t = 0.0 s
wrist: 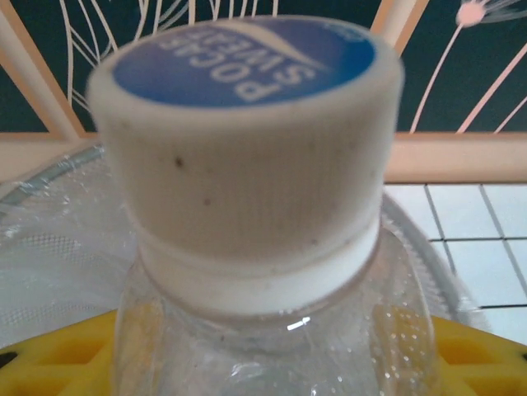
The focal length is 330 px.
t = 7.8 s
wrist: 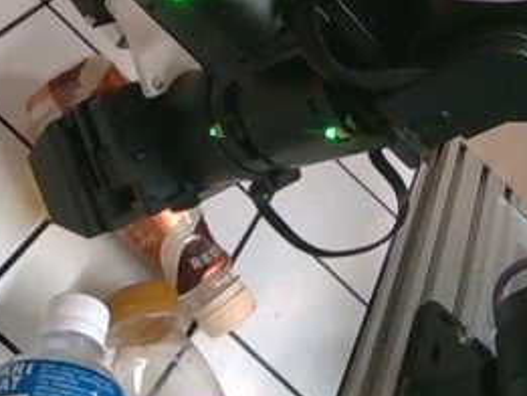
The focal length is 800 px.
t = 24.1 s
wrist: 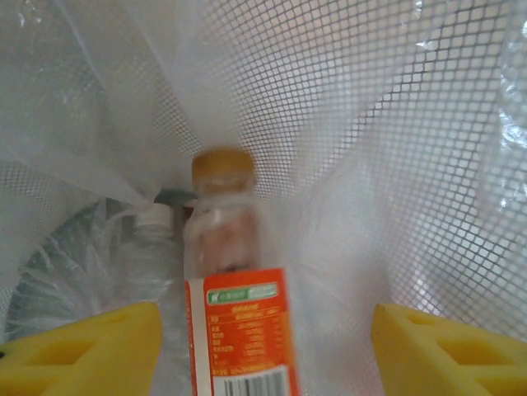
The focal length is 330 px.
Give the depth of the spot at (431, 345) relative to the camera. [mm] 67 millimetres
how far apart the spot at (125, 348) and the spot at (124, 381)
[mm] 7 millimetres
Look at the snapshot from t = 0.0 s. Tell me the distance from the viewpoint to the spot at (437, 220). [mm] 509 millimetres
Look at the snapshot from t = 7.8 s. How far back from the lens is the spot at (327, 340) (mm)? 523 millimetres
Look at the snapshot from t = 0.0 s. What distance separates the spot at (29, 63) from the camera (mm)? 308 millimetres
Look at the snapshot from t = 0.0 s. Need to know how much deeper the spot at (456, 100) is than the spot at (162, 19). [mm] 112 millimetres
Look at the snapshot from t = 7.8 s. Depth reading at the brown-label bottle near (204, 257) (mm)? 426 millimetres
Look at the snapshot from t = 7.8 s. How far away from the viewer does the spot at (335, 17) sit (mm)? 270 millimetres
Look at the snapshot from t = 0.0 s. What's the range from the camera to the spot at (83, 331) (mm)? 73 millimetres
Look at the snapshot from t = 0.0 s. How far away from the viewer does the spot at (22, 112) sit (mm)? 361 millimetres
